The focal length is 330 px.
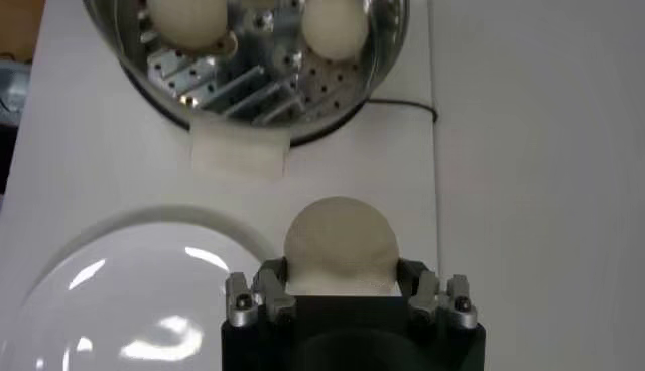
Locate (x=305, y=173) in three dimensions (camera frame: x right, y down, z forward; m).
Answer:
(-0.031, -0.020, 0.501)

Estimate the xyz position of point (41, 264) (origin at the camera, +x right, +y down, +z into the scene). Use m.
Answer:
(-0.349, 0.095, 0.402)

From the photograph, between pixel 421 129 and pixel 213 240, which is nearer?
pixel 213 240

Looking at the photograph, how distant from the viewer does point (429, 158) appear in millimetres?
556

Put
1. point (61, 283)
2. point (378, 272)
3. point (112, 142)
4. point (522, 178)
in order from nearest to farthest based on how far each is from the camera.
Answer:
1. point (378, 272)
2. point (61, 283)
3. point (112, 142)
4. point (522, 178)

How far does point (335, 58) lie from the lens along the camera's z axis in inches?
14.85

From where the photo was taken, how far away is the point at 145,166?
0.449 metres

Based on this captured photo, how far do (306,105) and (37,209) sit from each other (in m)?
0.363

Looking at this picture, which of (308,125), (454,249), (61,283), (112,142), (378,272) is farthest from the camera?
(454,249)

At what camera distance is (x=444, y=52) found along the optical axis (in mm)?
588

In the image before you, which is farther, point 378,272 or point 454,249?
point 454,249

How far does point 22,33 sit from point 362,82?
4.438 feet

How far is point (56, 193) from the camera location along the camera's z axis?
0.419 metres

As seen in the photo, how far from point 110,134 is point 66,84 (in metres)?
0.091

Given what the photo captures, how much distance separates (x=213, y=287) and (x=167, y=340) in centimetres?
8.3

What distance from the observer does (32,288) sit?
1.298ft

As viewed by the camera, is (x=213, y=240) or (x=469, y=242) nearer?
(x=213, y=240)

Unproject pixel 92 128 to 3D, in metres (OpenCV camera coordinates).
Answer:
(-0.316, -0.079, 0.442)

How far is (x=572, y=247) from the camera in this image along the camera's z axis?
1.925 feet

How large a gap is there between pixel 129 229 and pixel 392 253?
0.348 m

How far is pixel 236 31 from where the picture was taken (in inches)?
14.31

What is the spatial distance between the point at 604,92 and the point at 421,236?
50.0cm

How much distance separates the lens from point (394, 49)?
32.1cm
